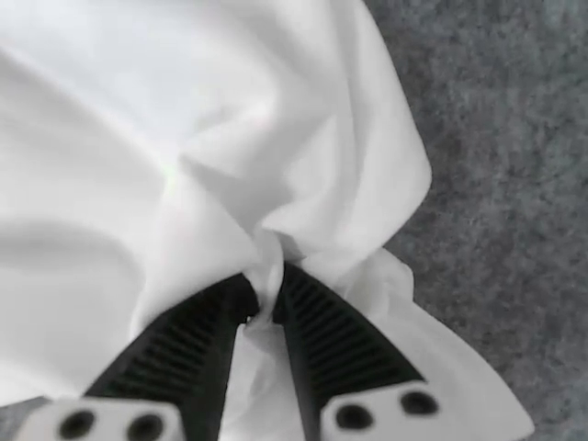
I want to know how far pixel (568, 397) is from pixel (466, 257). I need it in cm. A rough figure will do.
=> 6
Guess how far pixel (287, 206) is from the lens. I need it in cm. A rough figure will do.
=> 11
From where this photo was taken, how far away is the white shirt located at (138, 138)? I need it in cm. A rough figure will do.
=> 11
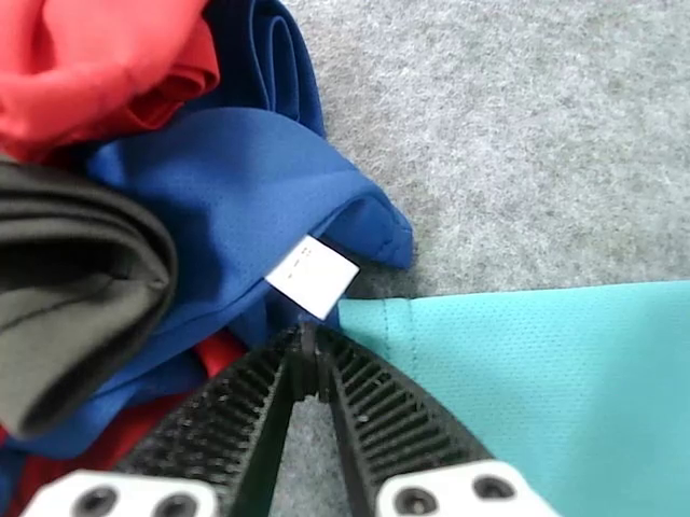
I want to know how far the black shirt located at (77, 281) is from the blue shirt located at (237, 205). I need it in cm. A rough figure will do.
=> 4
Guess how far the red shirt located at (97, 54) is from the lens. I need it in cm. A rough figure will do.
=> 8
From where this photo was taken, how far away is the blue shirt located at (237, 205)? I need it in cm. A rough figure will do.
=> 11
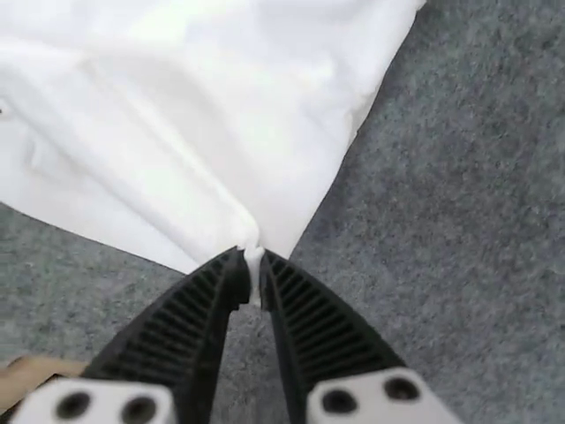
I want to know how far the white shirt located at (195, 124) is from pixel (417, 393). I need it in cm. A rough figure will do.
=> 12
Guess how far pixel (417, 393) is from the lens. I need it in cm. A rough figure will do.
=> 7
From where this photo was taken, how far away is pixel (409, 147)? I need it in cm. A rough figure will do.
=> 18
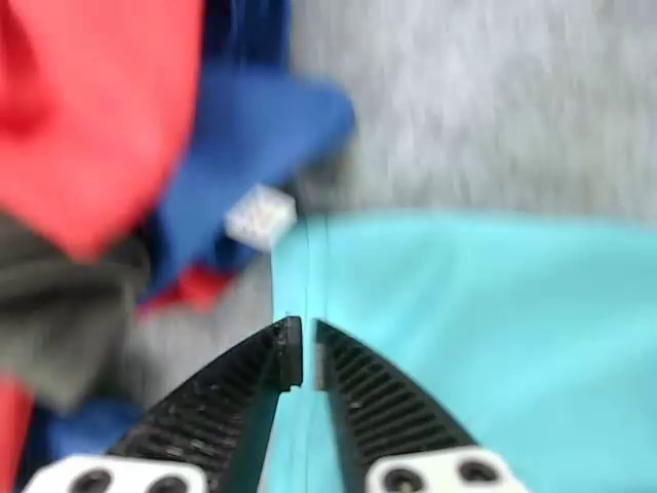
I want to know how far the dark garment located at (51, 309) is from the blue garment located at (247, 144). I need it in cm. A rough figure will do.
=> 6
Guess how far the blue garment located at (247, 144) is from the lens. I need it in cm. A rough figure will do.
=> 11
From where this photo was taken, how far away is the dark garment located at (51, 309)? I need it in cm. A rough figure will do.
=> 10
